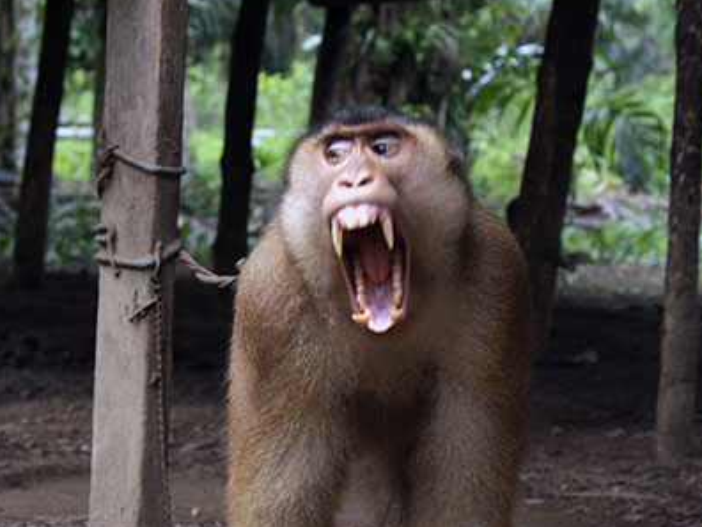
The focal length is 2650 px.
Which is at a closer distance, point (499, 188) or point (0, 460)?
point (0, 460)

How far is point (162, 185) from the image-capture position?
9136 millimetres

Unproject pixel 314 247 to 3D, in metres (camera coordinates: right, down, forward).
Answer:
(-0.09, -0.04, 6.42)

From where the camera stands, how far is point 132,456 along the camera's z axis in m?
9.23

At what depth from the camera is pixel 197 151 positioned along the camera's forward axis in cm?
4962

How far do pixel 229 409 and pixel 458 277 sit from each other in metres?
0.91

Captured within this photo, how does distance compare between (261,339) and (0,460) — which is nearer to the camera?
(261,339)

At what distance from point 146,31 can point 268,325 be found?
8.17ft

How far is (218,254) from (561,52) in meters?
6.68

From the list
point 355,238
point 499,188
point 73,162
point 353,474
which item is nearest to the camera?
point 355,238

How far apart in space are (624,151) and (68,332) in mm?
9999

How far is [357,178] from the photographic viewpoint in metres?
6.10

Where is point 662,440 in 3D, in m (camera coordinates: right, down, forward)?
(1.46, 0.83, 12.40)

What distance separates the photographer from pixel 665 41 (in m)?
47.7

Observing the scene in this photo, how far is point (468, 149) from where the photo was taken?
33423 millimetres

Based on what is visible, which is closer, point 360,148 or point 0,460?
point 360,148

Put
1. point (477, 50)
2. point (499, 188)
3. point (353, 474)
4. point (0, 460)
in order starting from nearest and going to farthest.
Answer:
point (353, 474), point (0, 460), point (477, 50), point (499, 188)

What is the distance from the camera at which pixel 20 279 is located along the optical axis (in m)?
22.1

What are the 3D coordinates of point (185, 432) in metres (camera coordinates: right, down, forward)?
(-0.88, 0.90, 14.15)

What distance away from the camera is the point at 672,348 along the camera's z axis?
12.1m

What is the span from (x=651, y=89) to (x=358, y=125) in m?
40.2

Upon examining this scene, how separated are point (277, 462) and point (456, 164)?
2.91ft

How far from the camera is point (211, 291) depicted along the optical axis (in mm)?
22186
